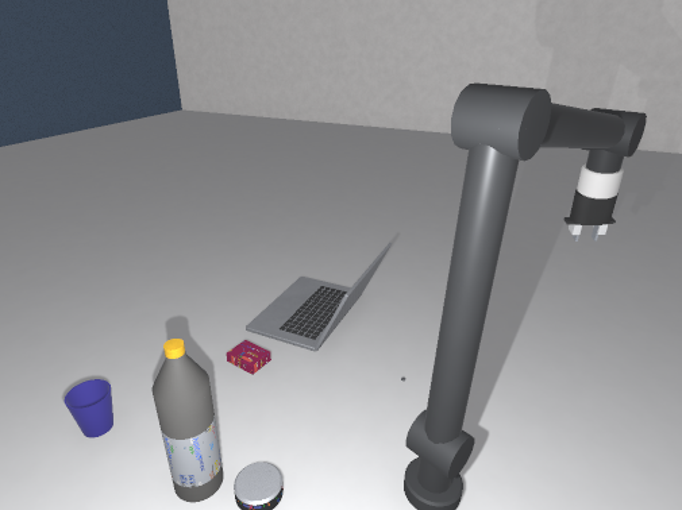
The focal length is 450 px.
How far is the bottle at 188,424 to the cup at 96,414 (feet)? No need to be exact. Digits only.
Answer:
1
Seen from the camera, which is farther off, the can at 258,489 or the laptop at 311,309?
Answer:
laptop
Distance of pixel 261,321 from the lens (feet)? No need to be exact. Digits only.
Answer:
4
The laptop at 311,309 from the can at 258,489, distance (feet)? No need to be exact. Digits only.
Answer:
2
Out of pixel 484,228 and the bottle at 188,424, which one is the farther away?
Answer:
bottle at 188,424
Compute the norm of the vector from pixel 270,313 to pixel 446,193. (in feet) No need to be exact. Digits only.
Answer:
5
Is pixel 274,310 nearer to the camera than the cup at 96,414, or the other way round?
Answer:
cup at 96,414
